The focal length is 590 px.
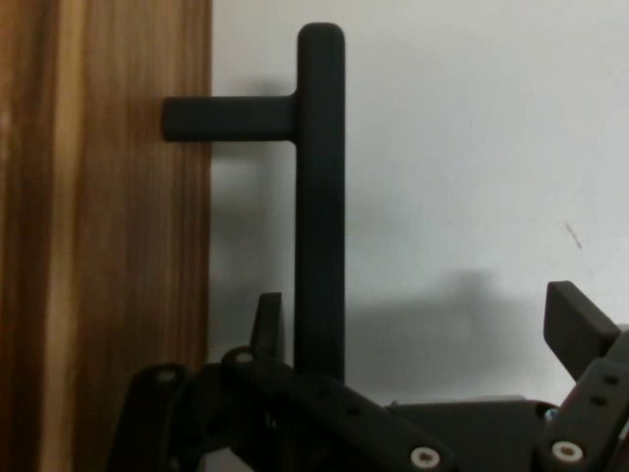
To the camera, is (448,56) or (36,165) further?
(448,56)

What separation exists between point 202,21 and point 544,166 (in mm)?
138

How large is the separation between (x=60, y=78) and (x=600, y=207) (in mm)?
183

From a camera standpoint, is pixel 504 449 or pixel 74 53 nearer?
pixel 504 449

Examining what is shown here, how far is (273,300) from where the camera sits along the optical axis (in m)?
0.17

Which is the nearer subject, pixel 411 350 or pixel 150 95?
pixel 150 95

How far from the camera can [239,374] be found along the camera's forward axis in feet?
0.42

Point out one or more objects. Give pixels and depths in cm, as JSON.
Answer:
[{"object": "handle", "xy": [320, 196], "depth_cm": 17.0}]

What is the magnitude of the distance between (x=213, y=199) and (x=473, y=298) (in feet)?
0.35

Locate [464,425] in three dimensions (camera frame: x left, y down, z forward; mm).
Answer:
(-28, 35, 111)

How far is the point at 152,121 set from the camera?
6.69 inches

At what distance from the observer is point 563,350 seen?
6.82 inches

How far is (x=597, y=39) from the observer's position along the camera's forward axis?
223 mm

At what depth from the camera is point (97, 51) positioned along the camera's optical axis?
0.14 m

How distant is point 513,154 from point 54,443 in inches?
6.97

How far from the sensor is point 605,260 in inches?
8.49

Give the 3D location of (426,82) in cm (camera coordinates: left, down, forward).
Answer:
(-4.2, -5.8, 22.7)

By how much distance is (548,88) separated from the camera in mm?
223
